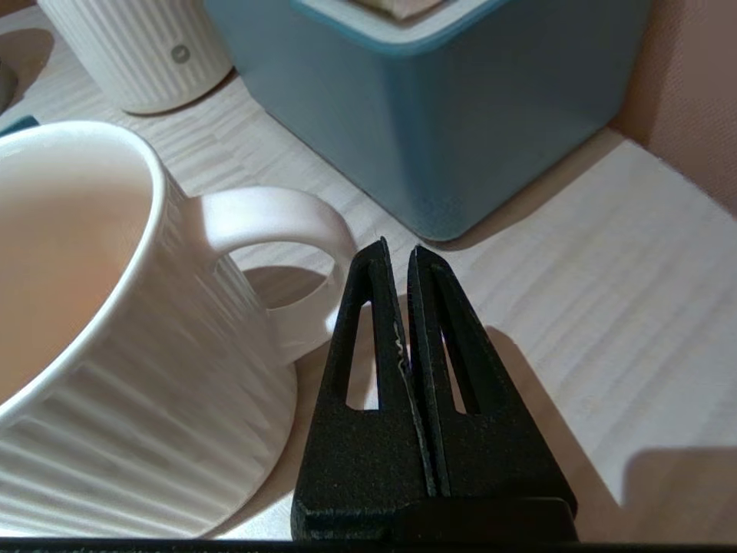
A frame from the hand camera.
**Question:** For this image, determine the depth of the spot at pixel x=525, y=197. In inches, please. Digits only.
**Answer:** 8.0

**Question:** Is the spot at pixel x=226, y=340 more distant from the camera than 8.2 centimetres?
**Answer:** Yes.

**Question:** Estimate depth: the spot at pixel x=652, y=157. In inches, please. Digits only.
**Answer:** 7.9

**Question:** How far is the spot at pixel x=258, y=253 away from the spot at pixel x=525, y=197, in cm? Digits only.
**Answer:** 11.5

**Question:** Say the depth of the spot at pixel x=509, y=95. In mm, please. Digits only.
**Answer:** 150

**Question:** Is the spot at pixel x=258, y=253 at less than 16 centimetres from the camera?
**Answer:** No.

